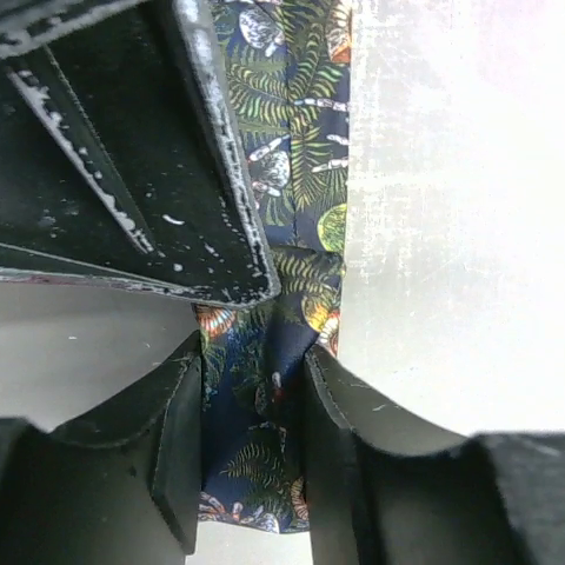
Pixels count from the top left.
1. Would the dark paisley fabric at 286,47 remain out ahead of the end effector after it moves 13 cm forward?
nope
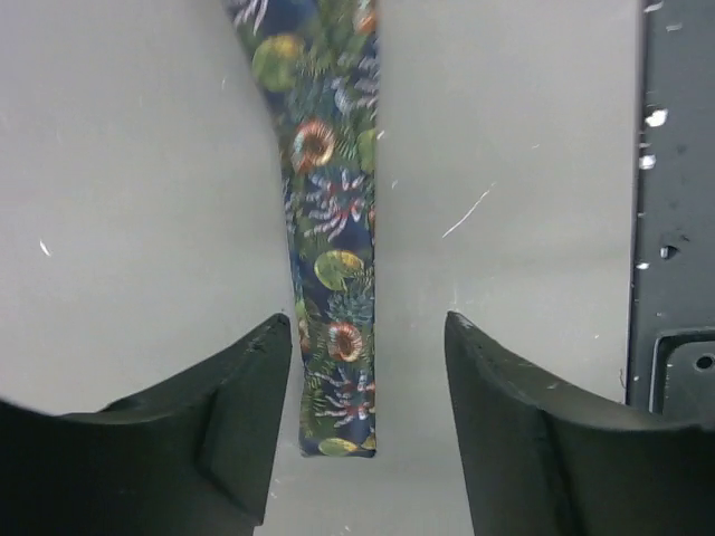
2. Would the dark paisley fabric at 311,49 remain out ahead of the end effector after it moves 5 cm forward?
yep
